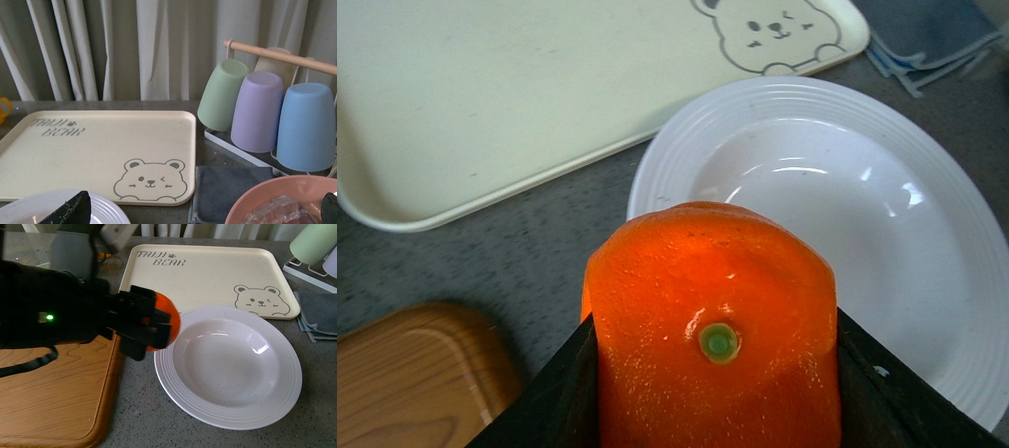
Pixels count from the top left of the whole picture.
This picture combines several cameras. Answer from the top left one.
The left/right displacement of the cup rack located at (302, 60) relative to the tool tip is 6.8 inches right.
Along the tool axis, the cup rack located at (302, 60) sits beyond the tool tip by 13.7 inches.
